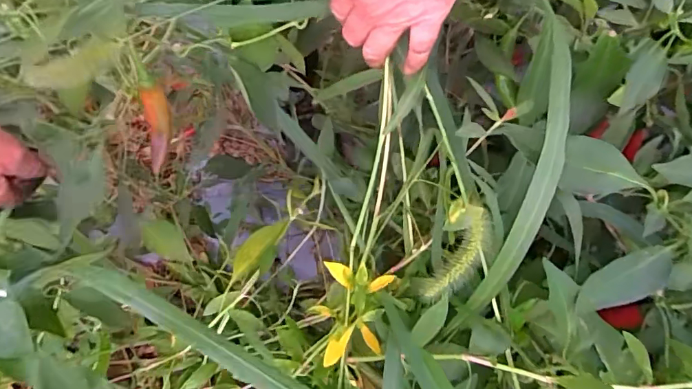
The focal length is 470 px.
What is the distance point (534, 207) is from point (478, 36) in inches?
8.35

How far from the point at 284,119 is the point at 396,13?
0.651 ft

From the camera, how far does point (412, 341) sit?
34.9cm

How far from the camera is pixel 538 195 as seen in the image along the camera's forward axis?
11.90 inches

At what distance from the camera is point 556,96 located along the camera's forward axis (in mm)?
301

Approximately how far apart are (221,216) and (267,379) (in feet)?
1.810

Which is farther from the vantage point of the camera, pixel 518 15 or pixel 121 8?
pixel 518 15

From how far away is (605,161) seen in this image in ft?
0.986

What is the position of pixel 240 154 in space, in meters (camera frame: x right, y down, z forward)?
(-0.190, -0.071, 0.845)

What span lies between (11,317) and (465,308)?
29.7 centimetres

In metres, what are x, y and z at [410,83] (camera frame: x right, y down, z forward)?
(0.051, -0.088, 0.371)

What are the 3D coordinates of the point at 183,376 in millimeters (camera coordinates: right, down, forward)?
(-194, 217, 560)

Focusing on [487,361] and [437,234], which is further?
[437,234]

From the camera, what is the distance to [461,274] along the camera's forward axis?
0.321 meters

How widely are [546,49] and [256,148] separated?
565mm

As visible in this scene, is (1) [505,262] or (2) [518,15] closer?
(1) [505,262]

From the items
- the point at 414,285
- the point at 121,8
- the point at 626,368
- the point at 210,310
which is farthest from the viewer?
the point at 210,310

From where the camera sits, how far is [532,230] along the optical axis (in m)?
0.307

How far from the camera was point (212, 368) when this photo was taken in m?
0.553

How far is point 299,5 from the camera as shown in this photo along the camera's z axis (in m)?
0.378

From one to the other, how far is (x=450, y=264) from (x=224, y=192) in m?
0.498

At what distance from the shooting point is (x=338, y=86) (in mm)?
511

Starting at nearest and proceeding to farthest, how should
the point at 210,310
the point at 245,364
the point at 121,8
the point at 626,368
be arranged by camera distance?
the point at 245,364, the point at 626,368, the point at 121,8, the point at 210,310
